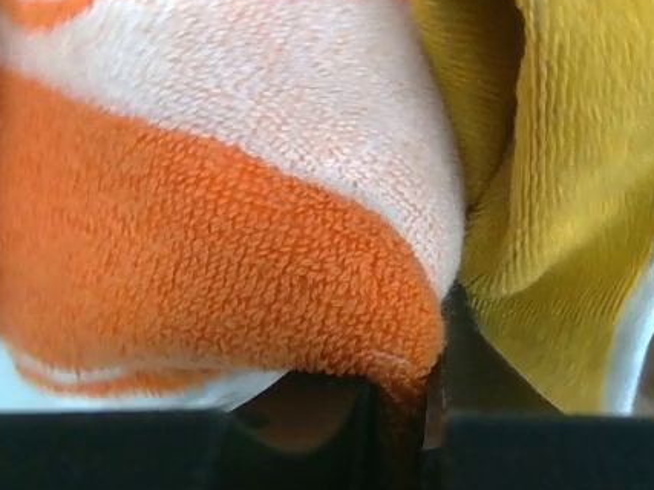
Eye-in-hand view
Between the point at (454, 35) and the point at (621, 434), which is further from where the shot was taken? -> the point at (454, 35)
Checking: how far is the point at (189, 342) from my camera right now? Use centimeters. -> 10.0 cm
What's the camera's distance to the point at (331, 343)? Use centimeters. -> 9.2 cm
How far is the point at (158, 360) from me, looking through this camera? Use centimeters. -> 10.3 cm
What's the distance to the point at (320, 155) from the camera position? Use centimeters. -> 10.0 cm
Please report the distance between the lens and the point at (167, 16). Use centimeters. -> 10.9 cm
